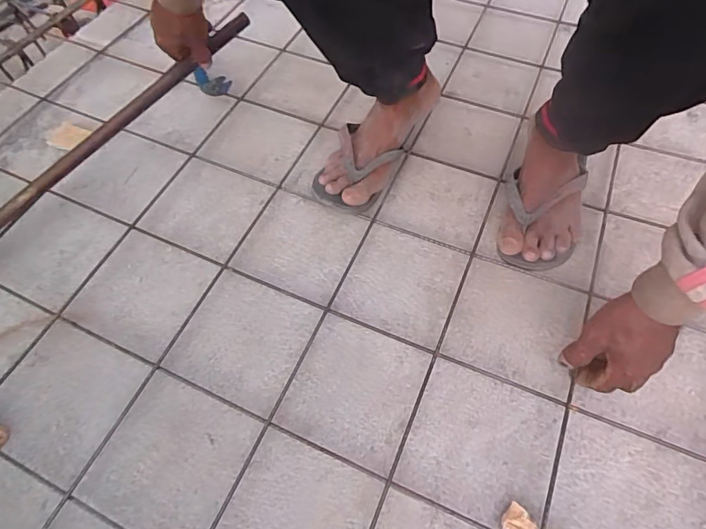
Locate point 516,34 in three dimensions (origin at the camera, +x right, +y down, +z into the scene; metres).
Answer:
(0.321, -0.452, 0.906)

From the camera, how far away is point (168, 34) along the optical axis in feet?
1.95

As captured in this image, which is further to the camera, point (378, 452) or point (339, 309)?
point (339, 309)

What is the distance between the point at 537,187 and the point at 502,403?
11.16 inches

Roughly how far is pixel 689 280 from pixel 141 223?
633 mm

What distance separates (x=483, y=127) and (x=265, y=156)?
36.5 centimetres

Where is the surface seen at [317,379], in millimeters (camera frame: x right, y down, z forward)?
(-42, 136, 534)

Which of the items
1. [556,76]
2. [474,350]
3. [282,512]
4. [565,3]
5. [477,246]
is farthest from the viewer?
[565,3]

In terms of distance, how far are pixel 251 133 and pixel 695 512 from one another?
767mm

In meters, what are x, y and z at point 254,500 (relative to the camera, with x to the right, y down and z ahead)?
(-0.104, 0.248, 0.471)

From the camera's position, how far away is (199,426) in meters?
0.51

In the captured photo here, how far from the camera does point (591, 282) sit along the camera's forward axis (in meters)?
0.59

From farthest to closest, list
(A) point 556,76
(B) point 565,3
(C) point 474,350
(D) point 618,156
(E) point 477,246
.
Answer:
(B) point 565,3 → (A) point 556,76 → (D) point 618,156 → (E) point 477,246 → (C) point 474,350

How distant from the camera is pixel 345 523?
18.10 inches

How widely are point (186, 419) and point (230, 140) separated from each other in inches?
18.24

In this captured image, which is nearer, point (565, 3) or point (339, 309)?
point (339, 309)

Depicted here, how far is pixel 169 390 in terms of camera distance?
52.6 centimetres

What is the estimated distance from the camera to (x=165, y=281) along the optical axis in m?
0.61

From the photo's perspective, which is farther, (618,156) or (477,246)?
(618,156)

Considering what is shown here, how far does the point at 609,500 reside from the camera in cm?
47.0

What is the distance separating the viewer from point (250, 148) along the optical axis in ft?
2.48

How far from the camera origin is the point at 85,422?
20.03 inches

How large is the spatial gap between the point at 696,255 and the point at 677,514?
29.3cm
